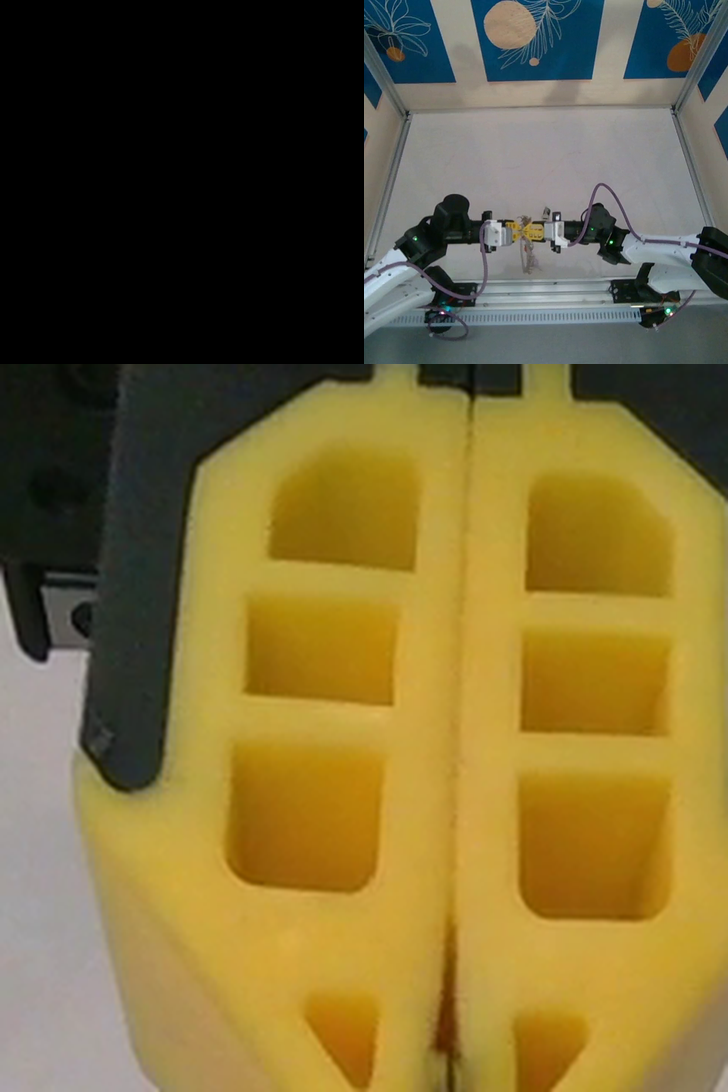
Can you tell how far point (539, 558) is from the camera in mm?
102 millimetres.
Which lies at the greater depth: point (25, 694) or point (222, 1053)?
Point (25, 694).
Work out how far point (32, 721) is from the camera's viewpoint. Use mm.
566 millimetres.
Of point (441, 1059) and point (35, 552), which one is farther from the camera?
Point (35, 552).
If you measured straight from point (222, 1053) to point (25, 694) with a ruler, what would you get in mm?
514 millimetres.
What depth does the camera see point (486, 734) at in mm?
91 millimetres.
